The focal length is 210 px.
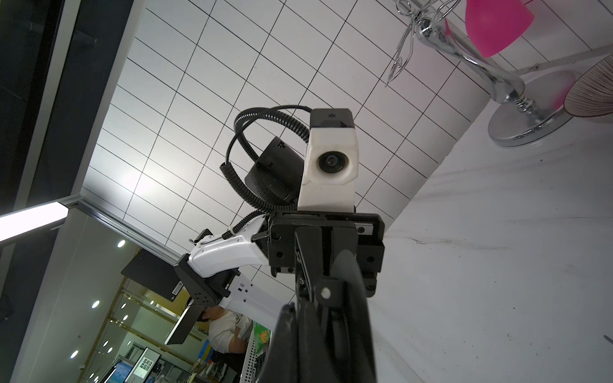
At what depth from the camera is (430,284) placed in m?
0.438

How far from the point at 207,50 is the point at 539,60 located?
0.840 metres

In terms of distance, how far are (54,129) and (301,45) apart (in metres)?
2.328

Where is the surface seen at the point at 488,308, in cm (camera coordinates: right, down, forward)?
(29.3, 16.7, 32.7)

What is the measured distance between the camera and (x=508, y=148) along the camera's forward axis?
440 millimetres

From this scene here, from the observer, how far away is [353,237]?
0.163m

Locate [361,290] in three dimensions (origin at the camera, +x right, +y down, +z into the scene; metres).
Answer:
(0.028, 0.041, 0.095)

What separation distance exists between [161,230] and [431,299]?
816 millimetres

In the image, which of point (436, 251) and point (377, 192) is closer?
point (436, 251)

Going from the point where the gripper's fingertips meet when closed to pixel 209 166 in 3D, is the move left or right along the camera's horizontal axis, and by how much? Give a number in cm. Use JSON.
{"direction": "left", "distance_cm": 28.6}

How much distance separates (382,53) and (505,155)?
0.393 m

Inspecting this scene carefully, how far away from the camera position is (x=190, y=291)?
1.336ft

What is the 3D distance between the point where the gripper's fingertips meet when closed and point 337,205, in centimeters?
10.3

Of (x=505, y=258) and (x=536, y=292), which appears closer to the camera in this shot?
(x=536, y=292)

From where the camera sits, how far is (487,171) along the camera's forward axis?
454 mm

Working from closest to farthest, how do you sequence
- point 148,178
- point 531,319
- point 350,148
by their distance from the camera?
point 350,148 < point 531,319 < point 148,178

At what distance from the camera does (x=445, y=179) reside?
0.560 meters

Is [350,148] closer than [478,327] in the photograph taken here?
Yes

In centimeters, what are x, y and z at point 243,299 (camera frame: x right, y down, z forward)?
(-11.3, 20.9, 44.4)

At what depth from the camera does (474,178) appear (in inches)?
18.76

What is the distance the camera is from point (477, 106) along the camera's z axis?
64.1 centimetres

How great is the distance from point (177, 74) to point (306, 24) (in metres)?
0.400

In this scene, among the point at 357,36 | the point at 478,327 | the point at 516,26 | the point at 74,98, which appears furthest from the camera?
the point at 74,98

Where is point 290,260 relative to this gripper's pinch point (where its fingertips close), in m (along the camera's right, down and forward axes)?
(-0.007, 0.007, 0.095)

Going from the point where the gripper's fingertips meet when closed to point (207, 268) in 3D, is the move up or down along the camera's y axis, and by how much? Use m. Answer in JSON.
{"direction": "down", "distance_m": 0.080}

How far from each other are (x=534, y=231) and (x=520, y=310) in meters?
0.114

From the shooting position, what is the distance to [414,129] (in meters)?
0.662
